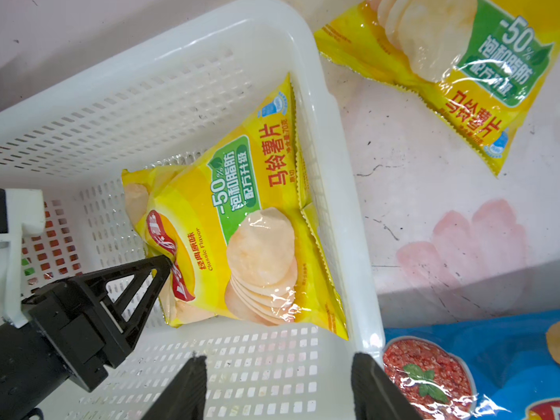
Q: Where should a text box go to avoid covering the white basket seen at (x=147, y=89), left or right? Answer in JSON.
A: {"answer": "right"}
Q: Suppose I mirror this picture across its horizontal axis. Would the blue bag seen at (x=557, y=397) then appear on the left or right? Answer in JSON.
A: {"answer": "right"}
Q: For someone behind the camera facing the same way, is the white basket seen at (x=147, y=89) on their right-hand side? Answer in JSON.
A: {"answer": "no"}
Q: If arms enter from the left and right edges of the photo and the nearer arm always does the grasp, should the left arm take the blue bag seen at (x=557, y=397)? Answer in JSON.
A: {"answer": "no"}
